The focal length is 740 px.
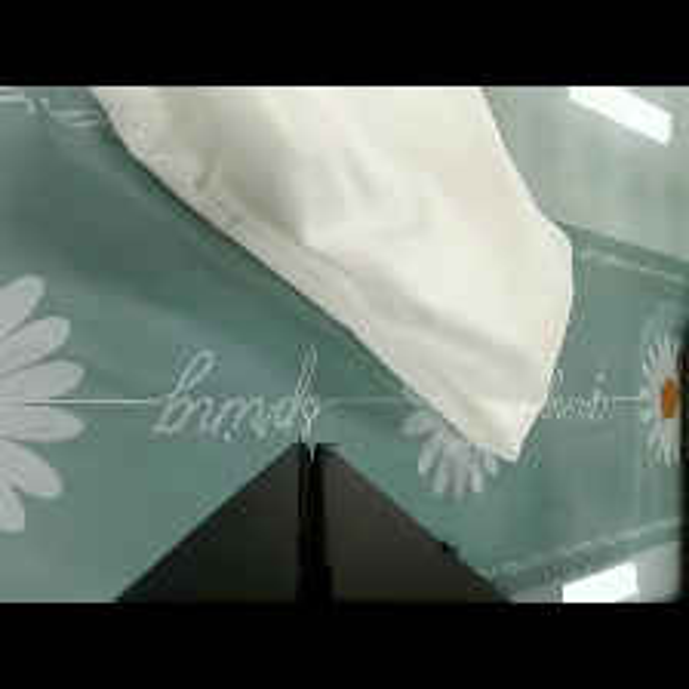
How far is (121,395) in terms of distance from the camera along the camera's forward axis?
12.25 inches

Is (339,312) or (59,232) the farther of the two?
(339,312)

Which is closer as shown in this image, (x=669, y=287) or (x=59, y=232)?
(x=59, y=232)

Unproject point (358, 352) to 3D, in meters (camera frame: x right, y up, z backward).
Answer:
(0.020, 0.002, -0.406)

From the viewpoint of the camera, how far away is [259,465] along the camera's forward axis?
35.8 centimetres

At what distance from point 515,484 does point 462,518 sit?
2.39 inches

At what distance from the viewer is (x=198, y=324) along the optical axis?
338 mm

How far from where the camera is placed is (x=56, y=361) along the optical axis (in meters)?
0.293

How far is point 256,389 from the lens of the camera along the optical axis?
359mm

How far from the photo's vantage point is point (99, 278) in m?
0.306

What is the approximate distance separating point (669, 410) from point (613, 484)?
0.401 feet

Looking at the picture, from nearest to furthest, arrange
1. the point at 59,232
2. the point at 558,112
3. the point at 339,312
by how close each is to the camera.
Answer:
the point at 59,232 < the point at 339,312 < the point at 558,112

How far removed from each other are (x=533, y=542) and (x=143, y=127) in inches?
14.88

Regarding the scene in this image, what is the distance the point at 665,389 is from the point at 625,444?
9.0 centimetres

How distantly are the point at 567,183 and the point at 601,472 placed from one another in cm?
22.8

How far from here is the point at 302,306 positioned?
1.248ft

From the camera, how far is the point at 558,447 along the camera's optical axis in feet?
1.779

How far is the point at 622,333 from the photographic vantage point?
0.614 metres

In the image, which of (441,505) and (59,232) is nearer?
(59,232)

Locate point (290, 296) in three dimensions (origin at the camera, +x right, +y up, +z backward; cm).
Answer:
(-1.5, 3.0, -37.5)

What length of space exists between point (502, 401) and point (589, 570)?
20.2 cm

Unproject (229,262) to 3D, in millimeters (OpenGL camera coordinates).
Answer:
(-43, 44, -350)

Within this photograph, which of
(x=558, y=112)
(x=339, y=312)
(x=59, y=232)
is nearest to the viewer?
(x=59, y=232)
